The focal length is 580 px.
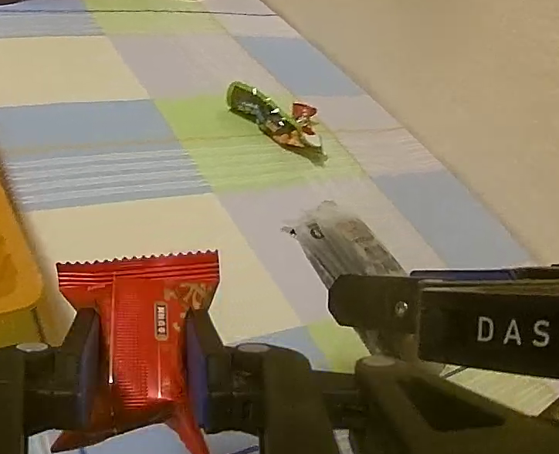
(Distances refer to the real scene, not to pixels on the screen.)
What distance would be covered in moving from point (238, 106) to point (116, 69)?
5.64 inches

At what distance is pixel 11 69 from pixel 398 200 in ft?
1.355

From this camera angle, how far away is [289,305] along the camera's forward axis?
0.417 metres

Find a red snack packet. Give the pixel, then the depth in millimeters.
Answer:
(143, 322), 150 millimeters

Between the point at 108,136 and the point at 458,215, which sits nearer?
the point at 108,136

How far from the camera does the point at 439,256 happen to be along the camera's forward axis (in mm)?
518

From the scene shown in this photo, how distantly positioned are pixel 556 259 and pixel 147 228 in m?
0.405

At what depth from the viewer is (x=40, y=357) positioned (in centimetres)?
9.8

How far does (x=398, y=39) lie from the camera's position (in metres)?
0.667

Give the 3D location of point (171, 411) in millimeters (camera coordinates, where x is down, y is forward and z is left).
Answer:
(47, 139, 26)

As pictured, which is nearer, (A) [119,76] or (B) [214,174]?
(B) [214,174]

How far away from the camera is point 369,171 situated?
58.5 centimetres

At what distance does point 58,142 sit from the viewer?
46.9cm

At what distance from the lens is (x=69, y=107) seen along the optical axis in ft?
1.681

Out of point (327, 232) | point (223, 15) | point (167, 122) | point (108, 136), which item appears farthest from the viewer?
point (223, 15)

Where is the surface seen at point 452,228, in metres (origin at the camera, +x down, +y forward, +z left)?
(0.004, 0.556, -0.173)

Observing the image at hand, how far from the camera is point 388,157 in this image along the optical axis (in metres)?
0.618

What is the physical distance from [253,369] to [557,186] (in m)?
0.518
